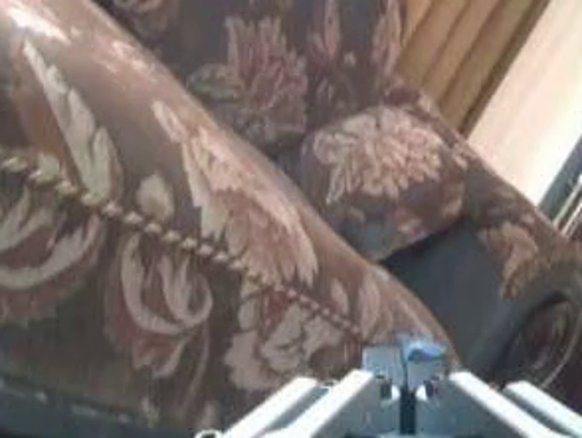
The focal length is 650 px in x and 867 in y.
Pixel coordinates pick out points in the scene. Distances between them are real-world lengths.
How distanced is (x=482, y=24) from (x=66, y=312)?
2.83 meters

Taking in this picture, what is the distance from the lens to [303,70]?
4.847ft

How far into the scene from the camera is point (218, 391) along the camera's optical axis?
798 mm

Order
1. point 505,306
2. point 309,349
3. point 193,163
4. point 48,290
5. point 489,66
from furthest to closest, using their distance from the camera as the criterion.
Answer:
1. point 489,66
2. point 505,306
3. point 309,349
4. point 193,163
5. point 48,290

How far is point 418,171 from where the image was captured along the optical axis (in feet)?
4.45

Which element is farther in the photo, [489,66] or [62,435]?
[489,66]

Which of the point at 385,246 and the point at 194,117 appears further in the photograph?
the point at 385,246

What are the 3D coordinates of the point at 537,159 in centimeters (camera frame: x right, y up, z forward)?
(105.0, 18.9, 261.8)

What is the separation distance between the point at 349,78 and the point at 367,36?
0.10m

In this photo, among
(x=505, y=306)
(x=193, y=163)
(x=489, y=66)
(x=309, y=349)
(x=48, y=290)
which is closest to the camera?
(x=48, y=290)

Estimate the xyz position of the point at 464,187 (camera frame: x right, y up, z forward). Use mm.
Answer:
(381, 53, 1371)

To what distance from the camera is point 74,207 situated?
0.63 meters

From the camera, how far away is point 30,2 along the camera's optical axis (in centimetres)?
78.6

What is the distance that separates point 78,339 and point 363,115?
0.97 metres

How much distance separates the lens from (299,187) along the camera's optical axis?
4.741 ft

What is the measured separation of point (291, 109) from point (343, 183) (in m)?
0.21

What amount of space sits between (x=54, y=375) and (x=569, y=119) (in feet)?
7.80

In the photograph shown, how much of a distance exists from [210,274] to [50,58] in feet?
0.78

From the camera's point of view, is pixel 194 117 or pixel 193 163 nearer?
pixel 193 163

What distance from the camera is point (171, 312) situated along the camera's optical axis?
2.376 ft

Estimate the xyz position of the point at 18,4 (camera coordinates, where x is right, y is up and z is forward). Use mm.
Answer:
(-295, 178, 735)

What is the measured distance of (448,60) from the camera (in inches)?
122.82

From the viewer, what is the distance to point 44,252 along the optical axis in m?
0.62
